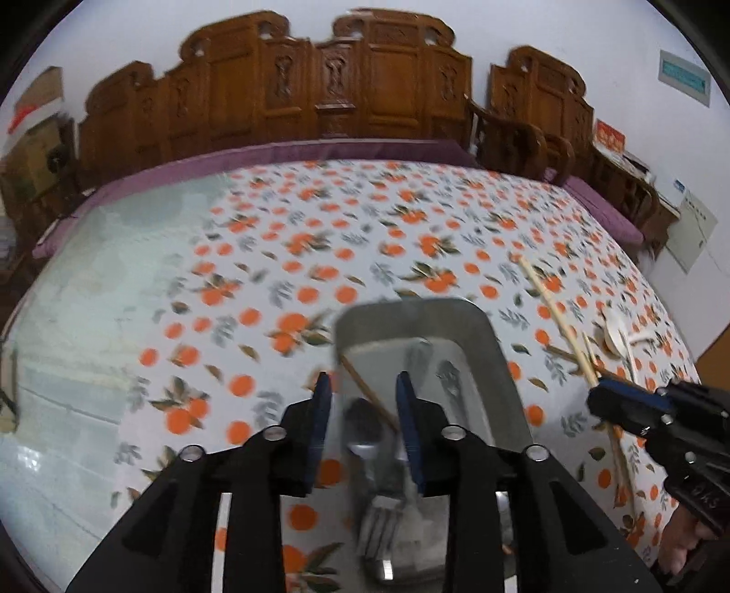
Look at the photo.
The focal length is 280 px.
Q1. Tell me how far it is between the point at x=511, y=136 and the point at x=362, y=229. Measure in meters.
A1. Just about 0.748 meters.

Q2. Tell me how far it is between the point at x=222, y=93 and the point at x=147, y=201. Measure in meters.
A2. Just about 0.798 meters.

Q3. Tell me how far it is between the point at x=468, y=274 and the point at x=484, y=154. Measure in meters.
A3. Just about 0.847 meters.

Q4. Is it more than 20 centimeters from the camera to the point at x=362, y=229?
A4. yes

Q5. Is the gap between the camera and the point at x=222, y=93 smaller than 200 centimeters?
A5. yes

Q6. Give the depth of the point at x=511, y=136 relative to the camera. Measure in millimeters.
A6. Estimated at 697 millimeters.

